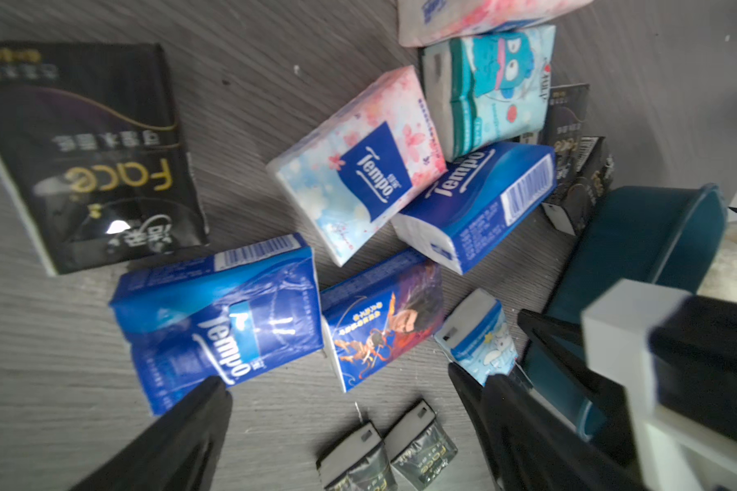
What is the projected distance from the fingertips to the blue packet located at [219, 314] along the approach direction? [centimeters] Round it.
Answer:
2 cm
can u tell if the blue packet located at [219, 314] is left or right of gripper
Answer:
left
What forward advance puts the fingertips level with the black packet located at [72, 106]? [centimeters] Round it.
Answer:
2 cm
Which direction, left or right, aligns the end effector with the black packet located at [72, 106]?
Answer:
left
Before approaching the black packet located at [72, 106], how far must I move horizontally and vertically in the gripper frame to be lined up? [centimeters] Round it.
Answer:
8 cm left, 8 cm up
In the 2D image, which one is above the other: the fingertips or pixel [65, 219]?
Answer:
pixel [65, 219]
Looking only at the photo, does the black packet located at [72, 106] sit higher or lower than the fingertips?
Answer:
higher
